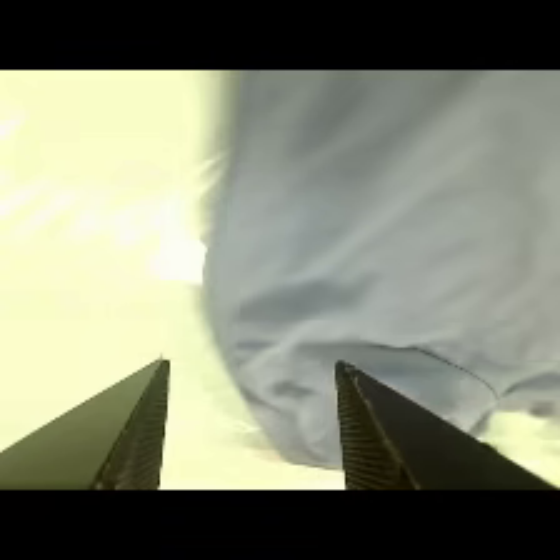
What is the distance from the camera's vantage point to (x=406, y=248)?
0.898 feet

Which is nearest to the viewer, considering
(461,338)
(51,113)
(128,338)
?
(51,113)

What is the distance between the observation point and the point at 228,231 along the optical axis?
0.747ft

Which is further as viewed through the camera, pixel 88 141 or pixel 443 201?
pixel 443 201

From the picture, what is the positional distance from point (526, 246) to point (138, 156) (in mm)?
210

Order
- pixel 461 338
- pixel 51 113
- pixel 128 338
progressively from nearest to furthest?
pixel 51 113 → pixel 128 338 → pixel 461 338

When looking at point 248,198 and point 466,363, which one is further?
point 466,363

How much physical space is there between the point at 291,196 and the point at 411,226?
6.7 cm

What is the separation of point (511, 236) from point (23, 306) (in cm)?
22.6

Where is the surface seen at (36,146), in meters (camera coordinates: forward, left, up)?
(0.181, 0.068, 0.043)

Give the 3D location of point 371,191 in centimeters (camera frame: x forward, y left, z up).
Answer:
(24.3, -4.5, 4.0)

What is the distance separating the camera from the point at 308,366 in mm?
306

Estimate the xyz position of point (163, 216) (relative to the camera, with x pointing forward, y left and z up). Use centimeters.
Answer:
(21.2, 3.4, 2.6)

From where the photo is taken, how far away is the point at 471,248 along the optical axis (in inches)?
11.48

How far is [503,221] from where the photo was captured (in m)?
0.287

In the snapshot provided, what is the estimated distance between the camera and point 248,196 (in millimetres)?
220

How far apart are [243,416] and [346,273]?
0.323 ft

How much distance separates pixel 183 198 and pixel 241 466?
193mm

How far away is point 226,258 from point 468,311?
0.158 m

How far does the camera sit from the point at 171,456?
31.5cm

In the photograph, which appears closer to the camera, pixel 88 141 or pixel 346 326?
pixel 88 141

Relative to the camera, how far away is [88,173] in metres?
0.192

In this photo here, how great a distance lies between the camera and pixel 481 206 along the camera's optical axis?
0.274m
